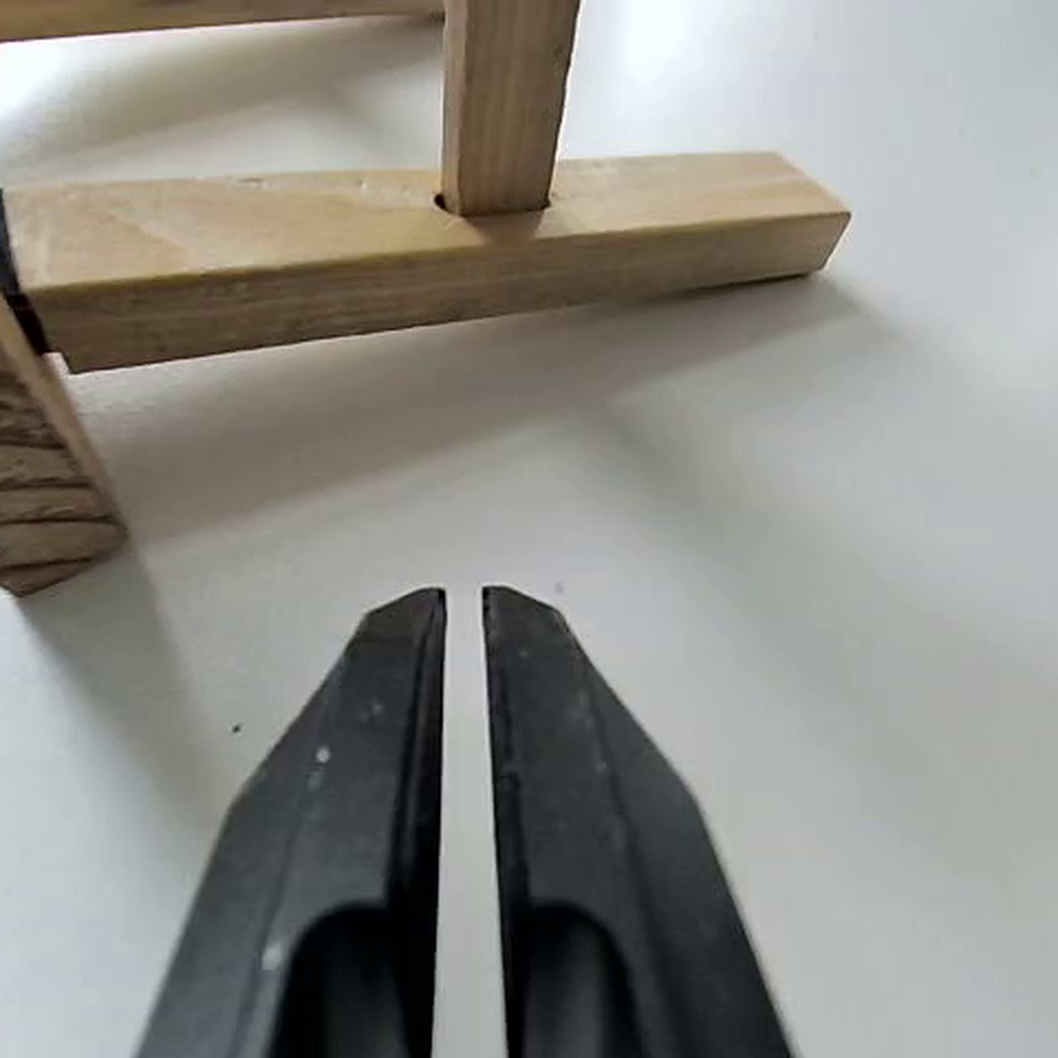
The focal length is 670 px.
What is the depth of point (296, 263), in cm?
13.0
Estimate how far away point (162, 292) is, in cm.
12.3
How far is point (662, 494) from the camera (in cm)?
15.4
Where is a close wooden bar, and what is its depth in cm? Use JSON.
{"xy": [139, 274], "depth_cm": 12.0}
